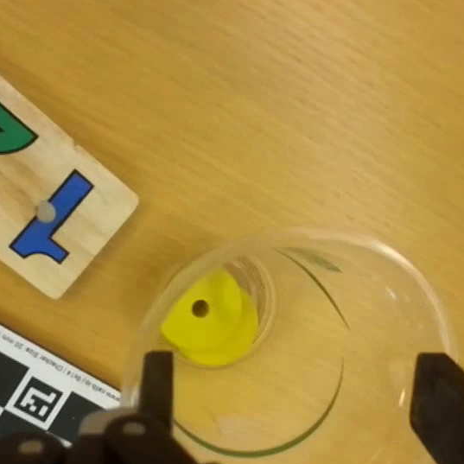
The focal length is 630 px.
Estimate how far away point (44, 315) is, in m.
0.262
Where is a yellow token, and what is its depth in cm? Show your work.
Pixel: (210, 324)
Edge pixels: (183, 355), (246, 292)
Apparent span = sqrt((246 - 183)**2 + (355 - 292)**2) = 89 px
True span ~ 3.9 cm
Depth = focal length * true span / apparent span = 630 * 3.9 / 89 = 27.6 cm
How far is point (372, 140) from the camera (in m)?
0.272
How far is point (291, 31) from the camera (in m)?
0.255
